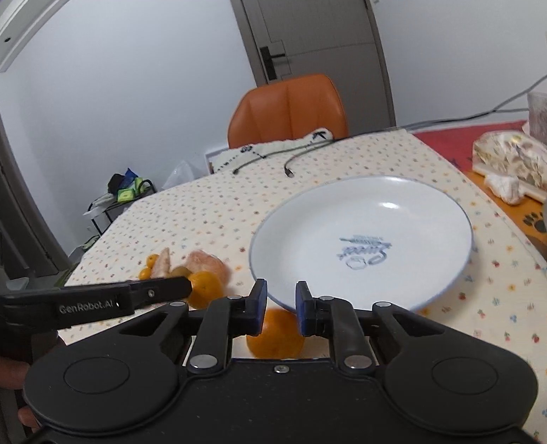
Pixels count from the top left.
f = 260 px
Figure out whether the point at x=206, y=157 or the point at x=443, y=187 is nearer the camera. Answer: the point at x=443, y=187
What's the length of the vector from the point at x=443, y=187 to the point at x=206, y=157? Answer: about 1739 mm
ok so the point at x=476, y=111 and the point at x=210, y=58, which one is further away from the camera in this shot Answer: the point at x=210, y=58
What's the camera's distance to the point at x=177, y=339? Answer: about 74 mm
